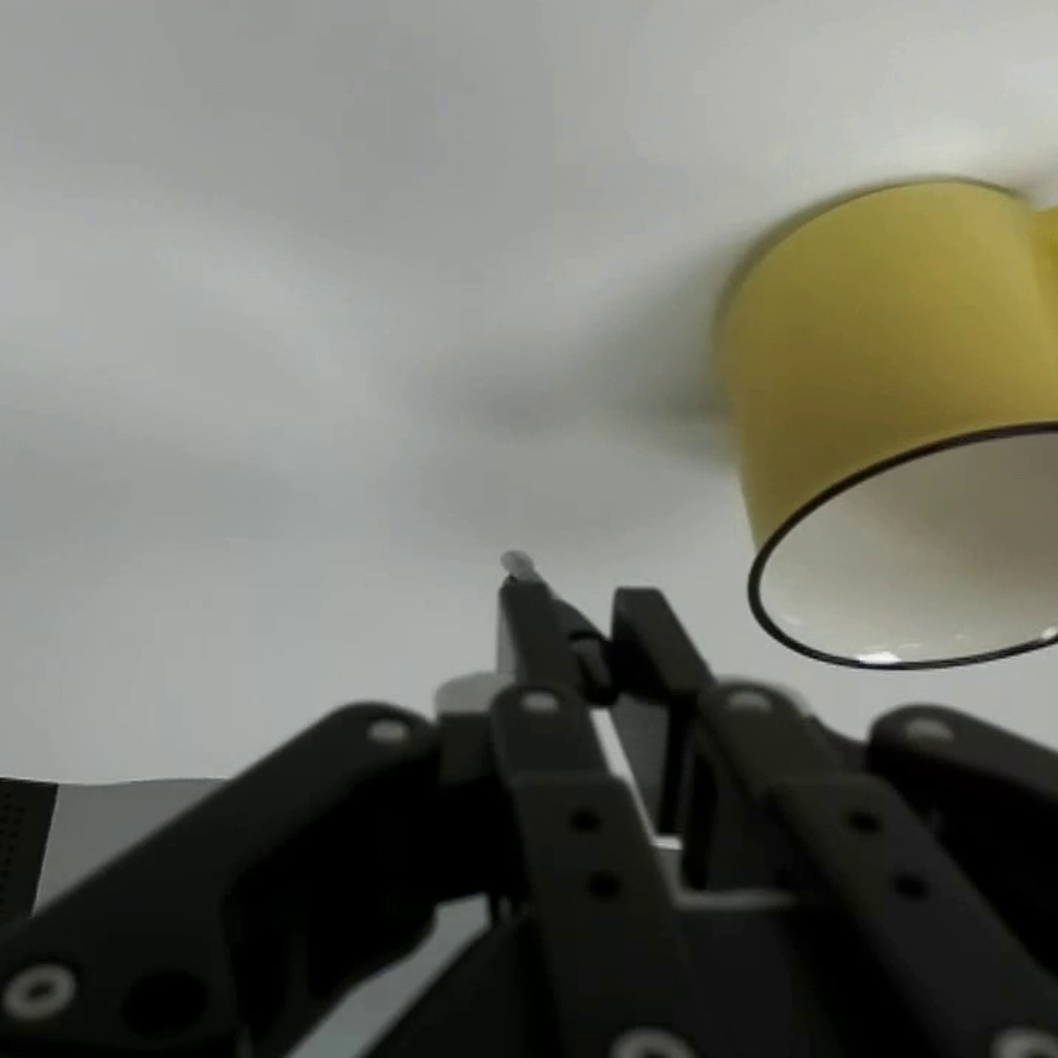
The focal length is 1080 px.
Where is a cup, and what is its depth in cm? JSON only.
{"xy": [980, 494], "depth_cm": 29.3}
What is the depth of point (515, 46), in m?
0.234
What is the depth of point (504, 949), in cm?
9.1
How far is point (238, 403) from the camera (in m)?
0.329
